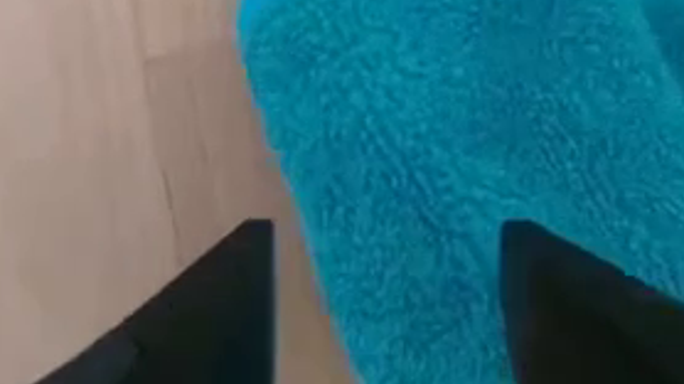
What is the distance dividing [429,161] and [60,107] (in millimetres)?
86

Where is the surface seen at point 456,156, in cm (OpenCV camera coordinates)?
(2.0, -0.7, 14.3)

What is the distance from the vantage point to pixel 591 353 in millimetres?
84

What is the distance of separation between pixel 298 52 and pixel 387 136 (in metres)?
0.022

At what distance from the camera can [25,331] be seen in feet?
0.579

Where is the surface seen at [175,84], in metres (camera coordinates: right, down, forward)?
(-0.037, -0.024, 0.175)

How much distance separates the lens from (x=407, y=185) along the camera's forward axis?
0.143 metres

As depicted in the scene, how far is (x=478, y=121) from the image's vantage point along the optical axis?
0.145 m

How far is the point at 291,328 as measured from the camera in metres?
0.173

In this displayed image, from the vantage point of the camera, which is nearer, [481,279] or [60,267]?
[481,279]

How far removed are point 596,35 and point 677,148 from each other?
0.083ft

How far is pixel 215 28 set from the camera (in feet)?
0.574

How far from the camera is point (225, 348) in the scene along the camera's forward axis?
0.252ft

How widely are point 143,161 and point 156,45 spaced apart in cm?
2.6

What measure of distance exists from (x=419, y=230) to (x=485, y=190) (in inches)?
0.55

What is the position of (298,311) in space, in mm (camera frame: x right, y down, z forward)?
(-9, 25, 173)

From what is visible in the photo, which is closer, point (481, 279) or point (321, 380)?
point (481, 279)

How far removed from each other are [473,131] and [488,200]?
1.3cm

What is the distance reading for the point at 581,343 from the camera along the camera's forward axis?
86 mm

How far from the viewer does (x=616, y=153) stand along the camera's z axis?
14.5 cm
